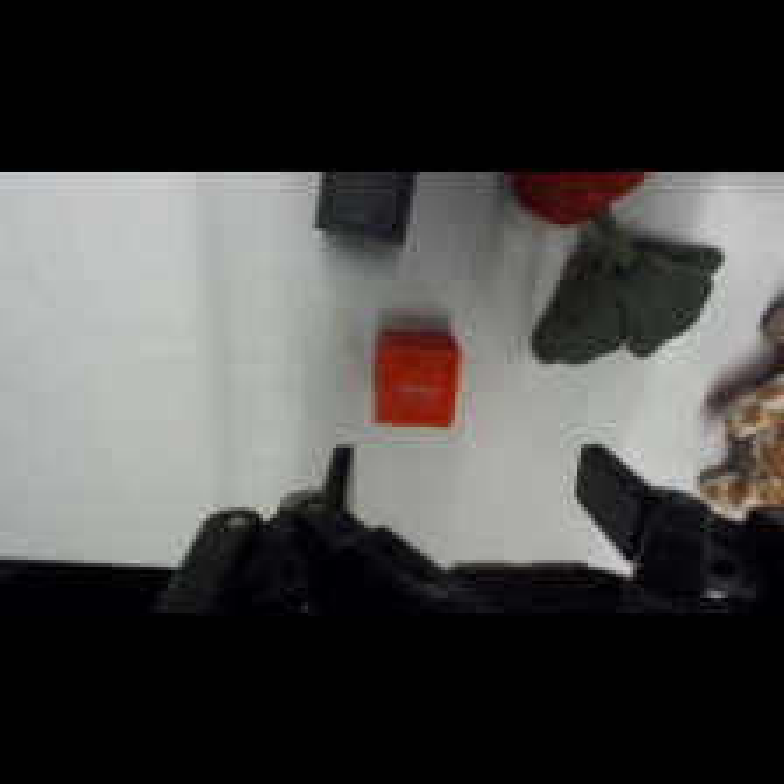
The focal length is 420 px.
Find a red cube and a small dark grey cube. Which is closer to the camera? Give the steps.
Red cube: at (418, 376), depth ~ 28.1 cm
Small dark grey cube: at (365, 204), depth ~ 24.9 cm
Compare the depths: 24.9 < 28.1
Closer: small dark grey cube
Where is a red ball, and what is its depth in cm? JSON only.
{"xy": [575, 190], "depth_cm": 23.0}
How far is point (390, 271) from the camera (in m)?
0.306
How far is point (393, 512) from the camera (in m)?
0.377
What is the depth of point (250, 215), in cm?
29.5
